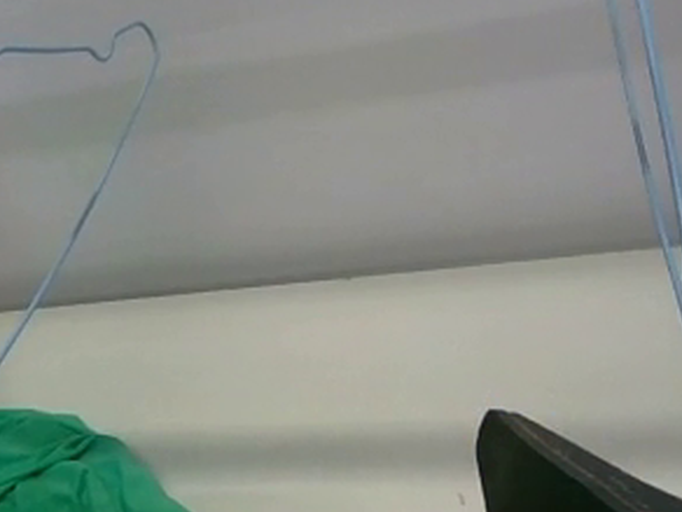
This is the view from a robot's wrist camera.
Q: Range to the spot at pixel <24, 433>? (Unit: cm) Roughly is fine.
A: 78 centimetres
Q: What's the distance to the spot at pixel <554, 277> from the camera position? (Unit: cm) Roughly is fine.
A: 90 centimetres
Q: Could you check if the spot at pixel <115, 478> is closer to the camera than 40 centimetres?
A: no
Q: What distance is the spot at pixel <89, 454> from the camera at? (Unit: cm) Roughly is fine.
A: 76 centimetres
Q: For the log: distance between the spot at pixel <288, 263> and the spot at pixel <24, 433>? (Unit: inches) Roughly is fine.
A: 13 inches
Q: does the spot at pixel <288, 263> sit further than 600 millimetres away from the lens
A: yes
